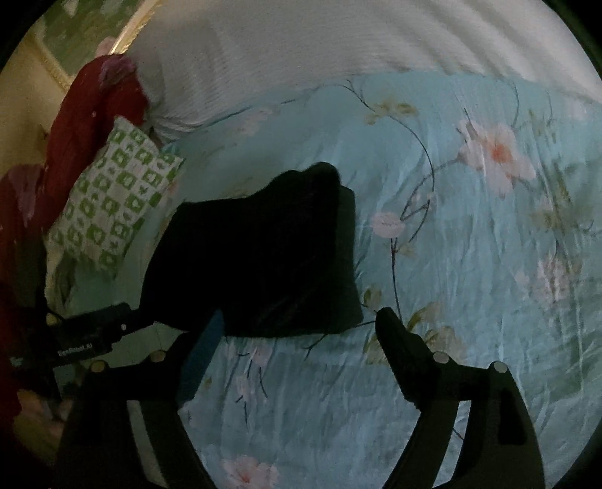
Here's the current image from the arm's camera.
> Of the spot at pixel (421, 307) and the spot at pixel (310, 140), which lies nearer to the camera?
The spot at pixel (421, 307)
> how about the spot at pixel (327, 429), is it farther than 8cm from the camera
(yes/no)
Yes
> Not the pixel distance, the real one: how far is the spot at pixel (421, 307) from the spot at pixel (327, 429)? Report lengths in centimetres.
Roughly 11.9cm
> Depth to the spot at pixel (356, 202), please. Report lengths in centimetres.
Roughly 22.1cm
